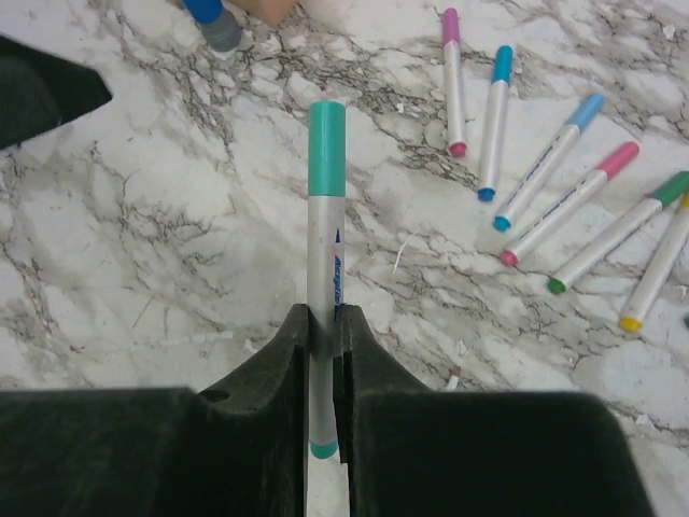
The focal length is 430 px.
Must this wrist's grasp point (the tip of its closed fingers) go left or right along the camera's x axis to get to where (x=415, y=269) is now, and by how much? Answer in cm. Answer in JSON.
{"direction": "right", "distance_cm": 5.8}

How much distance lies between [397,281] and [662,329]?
0.590ft

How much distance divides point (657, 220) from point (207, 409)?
0.346 m

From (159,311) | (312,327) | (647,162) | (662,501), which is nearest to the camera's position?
(312,327)

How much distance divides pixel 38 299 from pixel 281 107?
27.1cm

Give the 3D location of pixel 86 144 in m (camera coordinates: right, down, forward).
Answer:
(-0.240, -0.107, 0.387)

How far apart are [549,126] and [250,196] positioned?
239 millimetres

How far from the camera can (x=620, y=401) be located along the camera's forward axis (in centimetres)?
27.8

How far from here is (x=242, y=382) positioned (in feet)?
0.265

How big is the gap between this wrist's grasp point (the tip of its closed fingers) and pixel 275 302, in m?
0.188

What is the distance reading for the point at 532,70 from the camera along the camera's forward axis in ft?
1.070

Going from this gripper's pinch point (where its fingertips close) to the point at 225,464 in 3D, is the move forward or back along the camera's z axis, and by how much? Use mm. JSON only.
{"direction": "back", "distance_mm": 111}

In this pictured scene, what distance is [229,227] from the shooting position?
348 millimetres

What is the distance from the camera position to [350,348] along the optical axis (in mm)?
100

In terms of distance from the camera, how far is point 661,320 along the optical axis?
282 mm

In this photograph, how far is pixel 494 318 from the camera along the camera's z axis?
0.300 meters

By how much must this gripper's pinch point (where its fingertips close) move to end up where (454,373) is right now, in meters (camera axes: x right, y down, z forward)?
(0.082, 0.059, 0.143)

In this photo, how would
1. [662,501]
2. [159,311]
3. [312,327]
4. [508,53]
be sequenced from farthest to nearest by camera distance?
[159,311] → [508,53] → [662,501] → [312,327]

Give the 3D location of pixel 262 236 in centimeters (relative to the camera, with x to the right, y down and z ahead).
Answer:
(-6.8, -1.9, 34.1)

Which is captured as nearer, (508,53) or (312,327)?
(312,327)

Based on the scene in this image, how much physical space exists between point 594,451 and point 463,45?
1.208 ft

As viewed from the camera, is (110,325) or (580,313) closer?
(580,313)

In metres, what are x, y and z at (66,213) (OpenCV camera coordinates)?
(-0.253, -0.042, 0.378)

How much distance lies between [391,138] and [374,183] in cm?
3.9

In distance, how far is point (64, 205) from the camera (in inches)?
14.96

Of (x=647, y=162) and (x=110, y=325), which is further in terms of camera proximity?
(x=110, y=325)

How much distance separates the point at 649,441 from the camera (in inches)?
10.68
